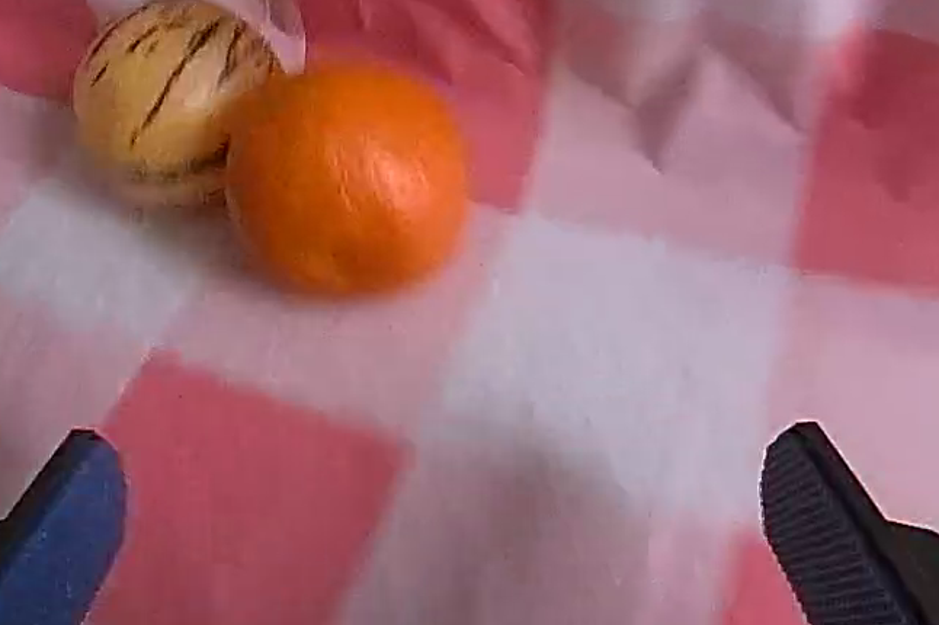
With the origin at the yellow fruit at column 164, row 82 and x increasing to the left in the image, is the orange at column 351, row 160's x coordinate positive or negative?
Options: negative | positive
negative
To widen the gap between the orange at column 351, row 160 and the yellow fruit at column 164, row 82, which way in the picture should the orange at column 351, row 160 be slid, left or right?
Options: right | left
right
